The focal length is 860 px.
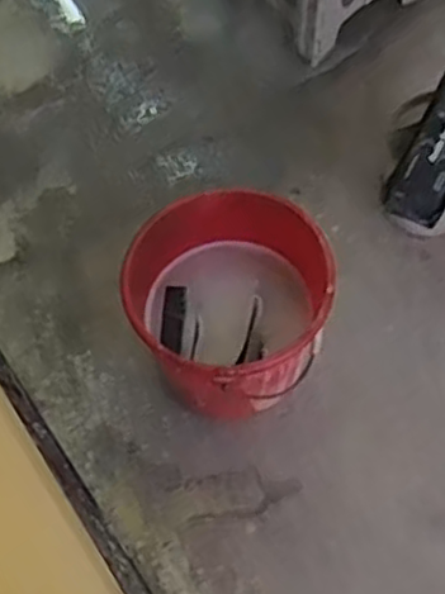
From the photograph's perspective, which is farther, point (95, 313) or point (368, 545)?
point (95, 313)

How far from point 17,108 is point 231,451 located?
0.792m

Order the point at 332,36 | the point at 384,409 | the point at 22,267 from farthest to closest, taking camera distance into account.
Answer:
the point at 332,36, the point at 22,267, the point at 384,409

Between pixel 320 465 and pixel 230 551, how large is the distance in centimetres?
18.0

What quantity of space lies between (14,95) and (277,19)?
0.515m

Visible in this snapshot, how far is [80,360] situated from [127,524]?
276 millimetres

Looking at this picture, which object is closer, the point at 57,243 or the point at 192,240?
the point at 192,240

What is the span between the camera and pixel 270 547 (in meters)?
1.181

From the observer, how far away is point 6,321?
137.8cm

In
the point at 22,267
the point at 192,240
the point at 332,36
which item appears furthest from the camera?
the point at 332,36

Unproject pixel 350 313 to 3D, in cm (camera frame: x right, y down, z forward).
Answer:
(19.5, 2.7, 133.4)

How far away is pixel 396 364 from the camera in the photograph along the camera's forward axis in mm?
1307

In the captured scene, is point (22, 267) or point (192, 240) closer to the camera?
point (192, 240)

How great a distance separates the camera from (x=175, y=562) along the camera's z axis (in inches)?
45.90

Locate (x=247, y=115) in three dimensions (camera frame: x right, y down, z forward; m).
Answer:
(0.043, -0.322, 1.565)

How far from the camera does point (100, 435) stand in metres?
1.262

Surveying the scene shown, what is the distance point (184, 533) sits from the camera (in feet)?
3.897

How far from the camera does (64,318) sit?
1371 mm

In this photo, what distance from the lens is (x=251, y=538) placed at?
3.896 ft

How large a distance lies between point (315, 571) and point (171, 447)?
0.266 meters

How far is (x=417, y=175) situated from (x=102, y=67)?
26.63 inches

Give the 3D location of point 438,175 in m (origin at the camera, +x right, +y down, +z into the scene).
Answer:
(0.296, -0.166, 1.224)

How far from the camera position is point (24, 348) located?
133.8 cm
